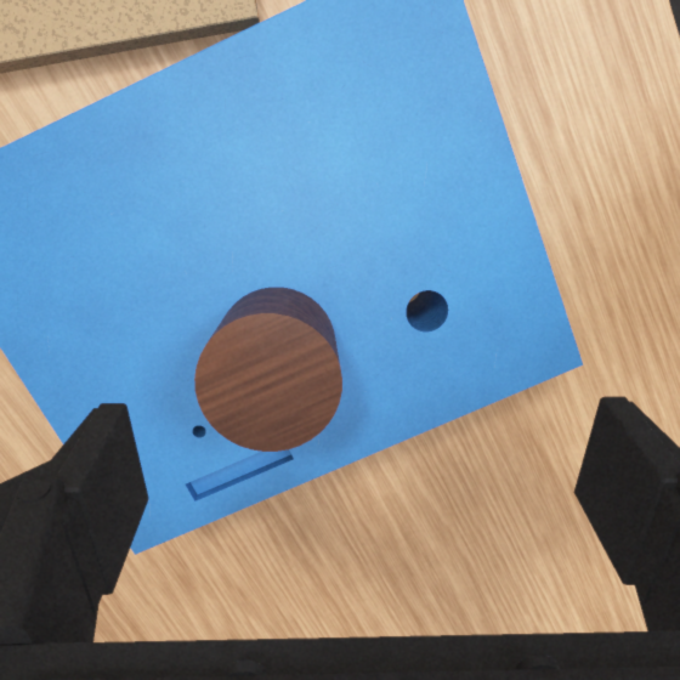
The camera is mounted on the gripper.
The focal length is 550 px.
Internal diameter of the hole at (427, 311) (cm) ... 1.6
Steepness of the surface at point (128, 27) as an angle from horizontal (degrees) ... 0
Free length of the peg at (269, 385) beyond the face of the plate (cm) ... 4.4
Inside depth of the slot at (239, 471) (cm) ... 0.5
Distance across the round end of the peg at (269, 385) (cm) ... 4.5
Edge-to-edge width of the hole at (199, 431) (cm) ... 0.5
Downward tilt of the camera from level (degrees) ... 74
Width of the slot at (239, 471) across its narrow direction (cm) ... 0.9
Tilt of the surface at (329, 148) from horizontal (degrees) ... 0
